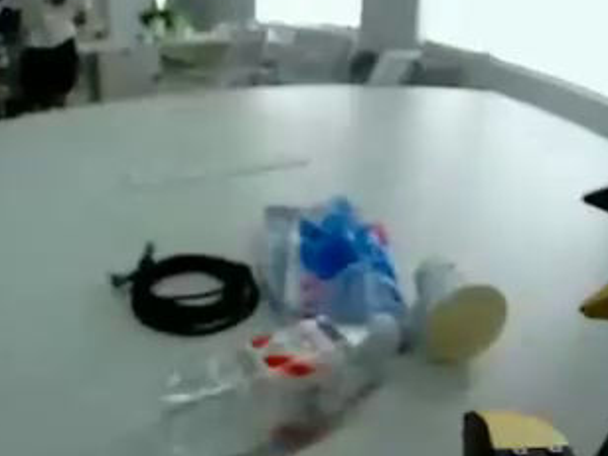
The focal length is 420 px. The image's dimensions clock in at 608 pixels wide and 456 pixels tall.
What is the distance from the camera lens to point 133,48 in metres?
2.787

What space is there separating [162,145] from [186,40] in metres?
2.779

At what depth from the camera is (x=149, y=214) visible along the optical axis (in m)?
0.479

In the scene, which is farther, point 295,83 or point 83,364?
point 295,83

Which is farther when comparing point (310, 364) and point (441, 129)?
point (441, 129)

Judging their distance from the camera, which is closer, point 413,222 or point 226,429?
point 226,429

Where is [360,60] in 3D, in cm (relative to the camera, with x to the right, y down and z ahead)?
(41.1, -111.6, 265.5)

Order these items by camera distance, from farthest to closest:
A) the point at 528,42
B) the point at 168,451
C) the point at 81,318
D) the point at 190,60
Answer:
the point at 190,60 > the point at 528,42 > the point at 81,318 > the point at 168,451

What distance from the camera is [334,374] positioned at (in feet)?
0.800

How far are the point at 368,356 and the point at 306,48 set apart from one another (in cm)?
269.6

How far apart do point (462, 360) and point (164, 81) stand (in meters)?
3.267

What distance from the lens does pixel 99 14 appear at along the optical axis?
464.7 centimetres

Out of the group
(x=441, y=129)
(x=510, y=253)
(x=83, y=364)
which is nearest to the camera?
(x=83, y=364)

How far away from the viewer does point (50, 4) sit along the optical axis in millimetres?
1960

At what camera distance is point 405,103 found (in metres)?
1.258

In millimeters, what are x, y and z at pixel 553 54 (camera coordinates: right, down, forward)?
(1541, -1014, 2028)

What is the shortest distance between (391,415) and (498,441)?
0.645 feet

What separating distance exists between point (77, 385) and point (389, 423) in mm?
219

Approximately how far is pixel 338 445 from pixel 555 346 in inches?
9.66

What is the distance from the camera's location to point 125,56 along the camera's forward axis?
9.076ft

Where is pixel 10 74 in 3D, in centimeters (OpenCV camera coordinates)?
(-185.1, -104.6, 210.6)

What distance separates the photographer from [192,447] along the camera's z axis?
0.226 m

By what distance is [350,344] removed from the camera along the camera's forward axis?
0.261 m
